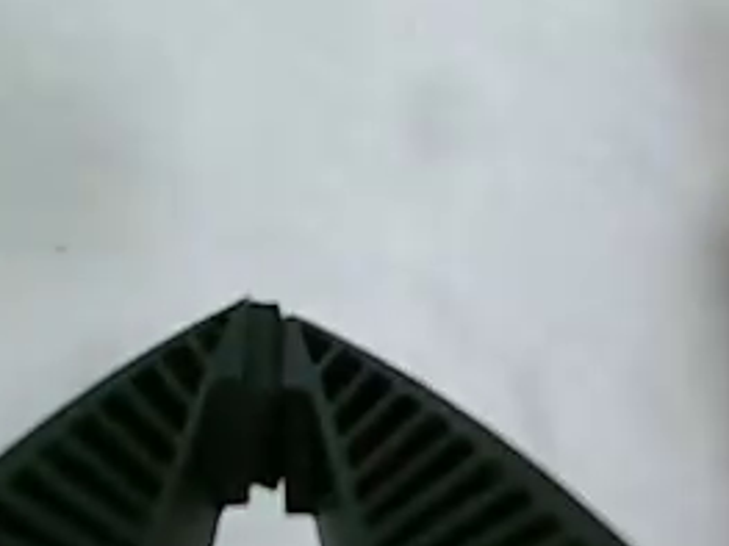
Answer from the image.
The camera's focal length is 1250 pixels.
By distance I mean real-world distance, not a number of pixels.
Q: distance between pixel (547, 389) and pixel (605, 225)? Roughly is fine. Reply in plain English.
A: ~2 centimeters
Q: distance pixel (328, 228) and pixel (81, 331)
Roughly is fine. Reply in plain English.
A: It comes to 3 centimeters.
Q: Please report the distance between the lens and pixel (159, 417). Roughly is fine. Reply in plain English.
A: 11 centimeters from the camera.
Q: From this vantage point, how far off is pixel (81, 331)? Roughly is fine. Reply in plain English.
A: 15 centimeters.
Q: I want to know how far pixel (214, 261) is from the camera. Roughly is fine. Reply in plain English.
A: Roughly 15 centimeters.
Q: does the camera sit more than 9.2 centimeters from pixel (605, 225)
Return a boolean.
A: true
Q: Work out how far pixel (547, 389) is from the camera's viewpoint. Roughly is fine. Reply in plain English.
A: The camera is 16 centimeters from pixel (547, 389).
